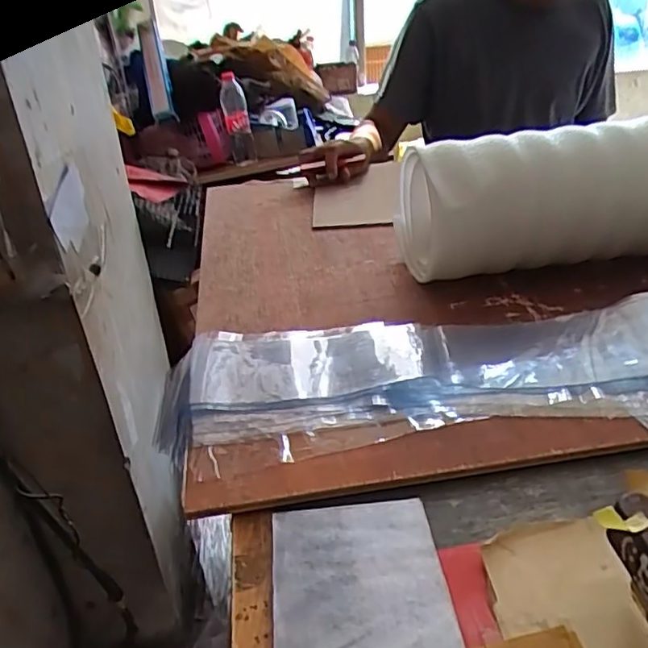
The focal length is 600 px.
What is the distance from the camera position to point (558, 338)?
0.550 meters

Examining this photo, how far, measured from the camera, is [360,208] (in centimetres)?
98.2

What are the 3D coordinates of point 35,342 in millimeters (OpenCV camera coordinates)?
(-401, 25, 834)

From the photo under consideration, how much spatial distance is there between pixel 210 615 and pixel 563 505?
3.367 ft

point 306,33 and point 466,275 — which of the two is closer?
point 466,275

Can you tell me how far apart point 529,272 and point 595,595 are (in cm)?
39.6

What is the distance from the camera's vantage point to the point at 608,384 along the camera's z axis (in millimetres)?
499

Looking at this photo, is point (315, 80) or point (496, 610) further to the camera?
point (315, 80)

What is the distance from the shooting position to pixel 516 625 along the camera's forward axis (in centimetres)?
34.1

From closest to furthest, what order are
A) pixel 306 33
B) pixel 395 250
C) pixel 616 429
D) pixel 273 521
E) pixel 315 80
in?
pixel 273 521, pixel 616 429, pixel 395 250, pixel 315 80, pixel 306 33

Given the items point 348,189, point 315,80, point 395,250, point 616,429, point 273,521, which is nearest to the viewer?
point 273,521

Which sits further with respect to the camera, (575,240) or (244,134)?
(244,134)

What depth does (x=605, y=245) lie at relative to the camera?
0.676 metres

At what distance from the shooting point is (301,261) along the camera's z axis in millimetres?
754

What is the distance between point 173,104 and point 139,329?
2.167ft

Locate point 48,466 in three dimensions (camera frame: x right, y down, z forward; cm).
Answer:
(-42.8, 22.1, 93.3)

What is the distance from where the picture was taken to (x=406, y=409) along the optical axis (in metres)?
0.487

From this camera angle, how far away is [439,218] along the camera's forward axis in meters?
0.649

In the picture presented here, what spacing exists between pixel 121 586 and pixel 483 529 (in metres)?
0.828

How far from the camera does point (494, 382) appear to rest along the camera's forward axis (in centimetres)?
50.4

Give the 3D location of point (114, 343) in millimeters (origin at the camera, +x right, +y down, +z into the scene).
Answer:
(-351, 33, 1003)

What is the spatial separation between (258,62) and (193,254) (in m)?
0.606

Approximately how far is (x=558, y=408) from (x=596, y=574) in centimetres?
14.5
